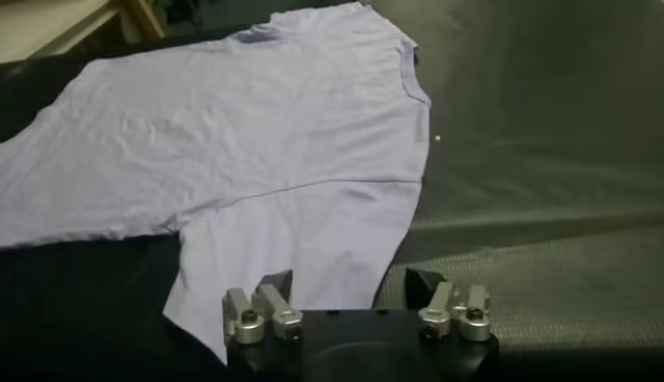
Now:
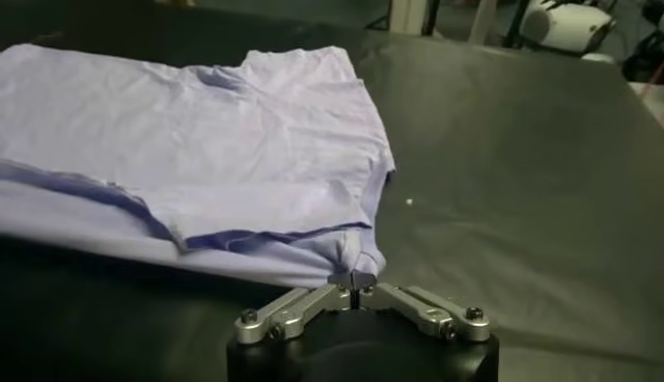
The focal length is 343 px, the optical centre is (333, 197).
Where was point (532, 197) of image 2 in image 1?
[559, 102]
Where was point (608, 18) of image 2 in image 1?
out of view
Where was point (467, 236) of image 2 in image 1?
[506, 152]
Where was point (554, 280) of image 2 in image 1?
[610, 168]
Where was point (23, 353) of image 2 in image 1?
[110, 367]
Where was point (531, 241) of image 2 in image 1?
[573, 140]
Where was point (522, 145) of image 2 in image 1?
[531, 60]
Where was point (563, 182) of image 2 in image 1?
[586, 80]
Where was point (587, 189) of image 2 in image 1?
[613, 79]
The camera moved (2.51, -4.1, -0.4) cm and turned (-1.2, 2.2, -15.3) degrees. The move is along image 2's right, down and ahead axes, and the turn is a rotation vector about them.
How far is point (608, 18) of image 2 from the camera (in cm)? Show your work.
Match in image 1: out of view, so can't triangulate
Depth by eye ≈ 221.7 cm
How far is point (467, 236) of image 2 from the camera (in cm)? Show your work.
Match in image 1: (506, 152)
Lens distortion: small
Without the rotation = (506, 152) rotated by (1.2, -2.2, 15.3) degrees = (497, 190)
Shift in y = 190 - 236 = -46 px
Pixels from centre = 190 - 197 = -7 px
Depth = (focal length · move down - pixels from centre · move ahead) / shift = (343 · (-4.1) - (-7) · (-0.4)) / (-46) = (-1406.3 - 2.8) / (-46) = -1409.1 / (-46) = 30.6 cm
